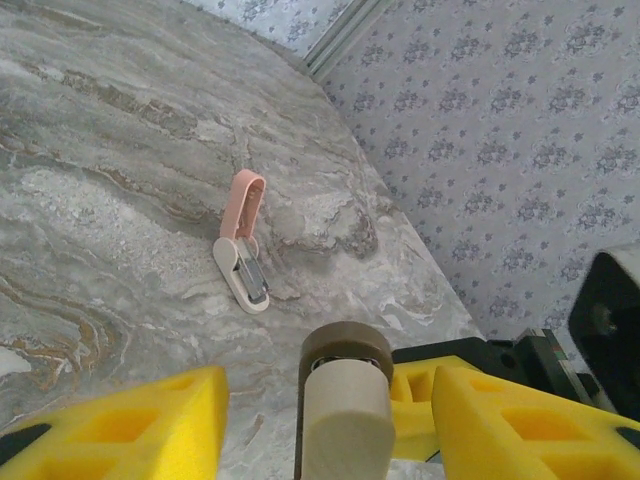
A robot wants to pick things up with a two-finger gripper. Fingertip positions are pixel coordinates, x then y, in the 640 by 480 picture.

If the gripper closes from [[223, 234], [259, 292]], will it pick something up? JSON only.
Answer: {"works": false, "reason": "too_narrow"}

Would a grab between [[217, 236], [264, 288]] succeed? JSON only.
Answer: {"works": false, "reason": "too_narrow"}

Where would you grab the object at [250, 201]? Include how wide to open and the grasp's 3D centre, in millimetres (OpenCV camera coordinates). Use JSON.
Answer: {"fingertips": [[198, 250], [274, 261]], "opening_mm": 74, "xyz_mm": [-69, 13, 318]}

